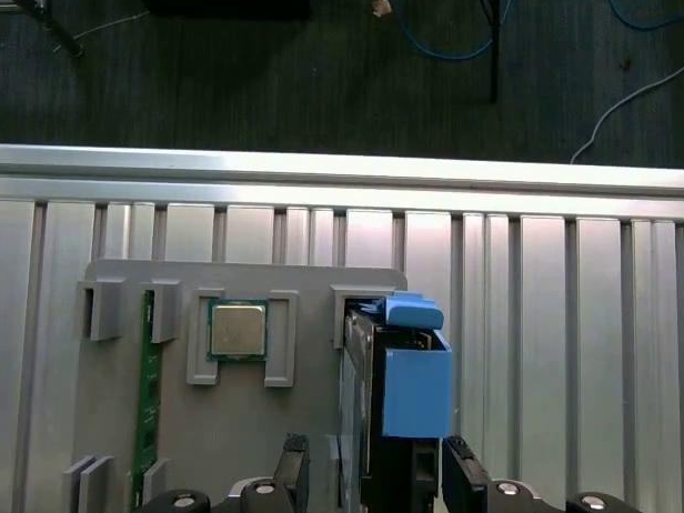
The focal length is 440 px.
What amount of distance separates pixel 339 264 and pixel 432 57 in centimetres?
103.2

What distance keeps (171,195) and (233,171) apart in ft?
0.144

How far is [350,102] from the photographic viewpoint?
1133 millimetres

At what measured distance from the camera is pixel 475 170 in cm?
29.8

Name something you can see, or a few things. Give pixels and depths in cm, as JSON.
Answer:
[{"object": "grey holder", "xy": [247, 433], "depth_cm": 27.4}, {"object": "disk", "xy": [414, 389], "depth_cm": 13.2}, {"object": "small square silver chip", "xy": [237, 329], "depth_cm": 26.6}, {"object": "green memory stick", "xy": [149, 400], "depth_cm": 25.8}]

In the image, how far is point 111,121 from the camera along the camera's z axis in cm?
112.2

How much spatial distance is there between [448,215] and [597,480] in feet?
0.661

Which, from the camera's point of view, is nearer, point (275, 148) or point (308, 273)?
point (308, 273)

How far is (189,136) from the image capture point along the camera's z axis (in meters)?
1.121

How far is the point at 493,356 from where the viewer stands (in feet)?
0.951

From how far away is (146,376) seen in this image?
25.4cm

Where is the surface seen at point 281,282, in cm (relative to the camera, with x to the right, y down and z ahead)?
(-3.9, 1.7, 28.1)

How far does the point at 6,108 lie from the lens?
1.120 metres

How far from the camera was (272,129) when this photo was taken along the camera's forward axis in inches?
44.27

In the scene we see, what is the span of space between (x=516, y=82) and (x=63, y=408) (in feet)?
3.991

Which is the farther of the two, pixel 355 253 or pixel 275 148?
pixel 275 148

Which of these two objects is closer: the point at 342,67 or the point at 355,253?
the point at 355,253

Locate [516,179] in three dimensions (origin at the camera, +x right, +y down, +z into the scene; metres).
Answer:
(0.119, -0.053, 0.298)
